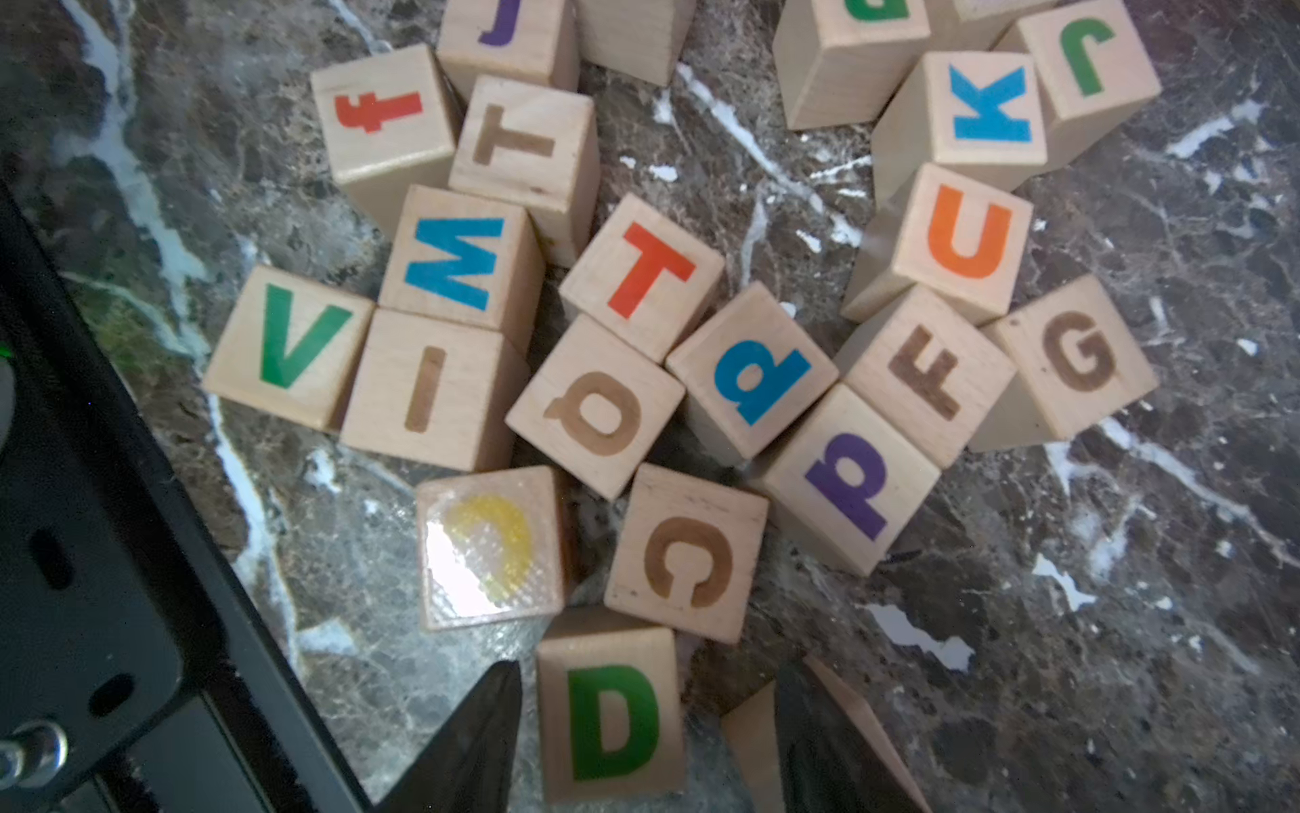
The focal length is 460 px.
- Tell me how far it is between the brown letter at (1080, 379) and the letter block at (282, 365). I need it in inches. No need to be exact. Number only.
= 7
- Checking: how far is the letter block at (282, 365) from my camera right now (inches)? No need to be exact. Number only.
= 4
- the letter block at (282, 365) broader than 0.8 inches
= Yes.
